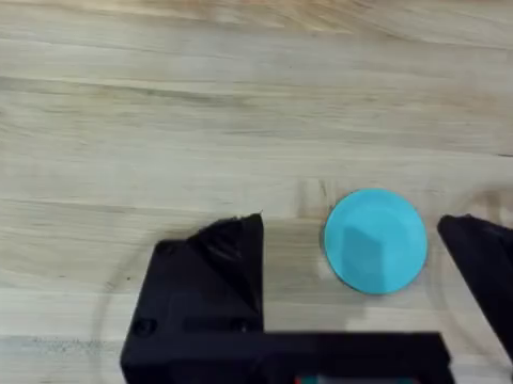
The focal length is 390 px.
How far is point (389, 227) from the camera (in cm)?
43.4
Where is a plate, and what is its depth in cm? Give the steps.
Location: (374, 242)
Edge pixels: (323, 241), (428, 241)
Apparent size = 428 − 323 = 105 px
Physical size ≈ 11.7 cm
Distance = focal length × physical size ÷ apparent size = 390 × 11.7 ÷ 105 = 43.5 cm
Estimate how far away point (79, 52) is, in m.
0.45
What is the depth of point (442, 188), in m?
0.45
